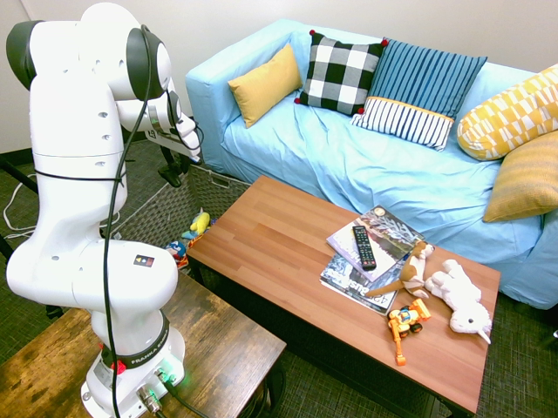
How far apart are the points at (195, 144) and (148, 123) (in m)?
0.186
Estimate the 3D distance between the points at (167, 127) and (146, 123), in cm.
5.6
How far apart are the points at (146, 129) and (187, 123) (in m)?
0.148
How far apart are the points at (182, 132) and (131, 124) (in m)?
0.157
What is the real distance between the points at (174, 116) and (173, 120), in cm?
1.2
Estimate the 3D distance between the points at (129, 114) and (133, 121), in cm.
1.9
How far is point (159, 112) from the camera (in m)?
0.910
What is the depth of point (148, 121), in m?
0.914
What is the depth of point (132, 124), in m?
0.910
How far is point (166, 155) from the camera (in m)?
1.177
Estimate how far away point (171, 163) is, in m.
1.206
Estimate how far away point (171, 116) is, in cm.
92.2
